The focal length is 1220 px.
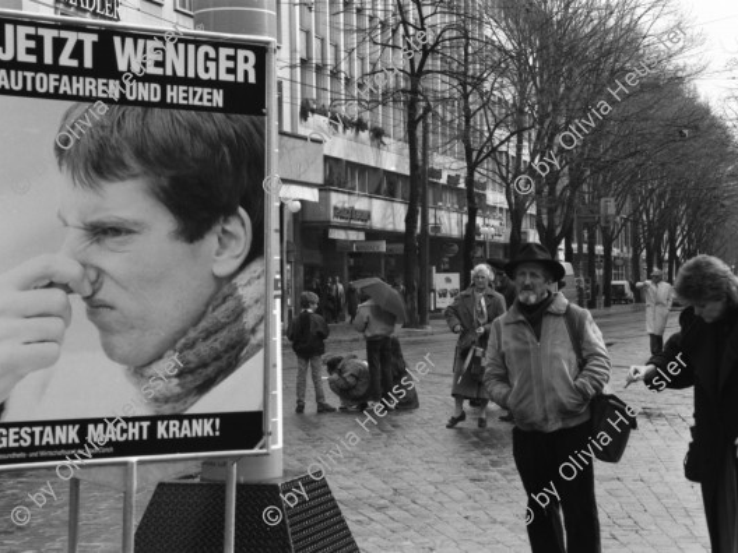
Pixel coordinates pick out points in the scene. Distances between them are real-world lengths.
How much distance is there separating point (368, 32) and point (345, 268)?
46.9 ft

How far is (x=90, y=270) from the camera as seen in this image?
14.2 ft

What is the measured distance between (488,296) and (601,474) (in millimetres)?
3987

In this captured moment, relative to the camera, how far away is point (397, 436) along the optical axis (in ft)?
39.7

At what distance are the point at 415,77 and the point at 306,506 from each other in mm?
30688

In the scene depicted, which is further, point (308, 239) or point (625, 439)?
point (308, 239)

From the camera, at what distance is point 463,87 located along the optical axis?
3723cm

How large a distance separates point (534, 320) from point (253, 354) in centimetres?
180

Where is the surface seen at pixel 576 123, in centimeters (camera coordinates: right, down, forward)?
(614, -453, 3616)

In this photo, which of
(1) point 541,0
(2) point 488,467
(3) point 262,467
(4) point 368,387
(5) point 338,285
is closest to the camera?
(3) point 262,467

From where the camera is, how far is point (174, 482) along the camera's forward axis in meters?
5.38

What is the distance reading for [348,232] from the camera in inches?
1832

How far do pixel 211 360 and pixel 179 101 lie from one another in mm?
988

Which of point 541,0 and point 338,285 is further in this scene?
point 338,285

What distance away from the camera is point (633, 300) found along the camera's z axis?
76694 millimetres

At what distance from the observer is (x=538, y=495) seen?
5774 mm

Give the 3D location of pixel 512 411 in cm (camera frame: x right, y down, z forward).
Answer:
(69, 65, 590)

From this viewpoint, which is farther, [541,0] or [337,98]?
[337,98]

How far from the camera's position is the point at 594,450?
5825mm

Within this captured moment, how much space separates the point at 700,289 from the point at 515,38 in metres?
32.0

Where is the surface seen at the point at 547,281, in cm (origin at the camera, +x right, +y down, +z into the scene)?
(88, 2, 603)

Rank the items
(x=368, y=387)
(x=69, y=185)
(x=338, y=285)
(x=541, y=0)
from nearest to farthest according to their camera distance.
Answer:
1. (x=69, y=185)
2. (x=368, y=387)
3. (x=541, y=0)
4. (x=338, y=285)

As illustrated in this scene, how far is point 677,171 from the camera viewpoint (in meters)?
47.7
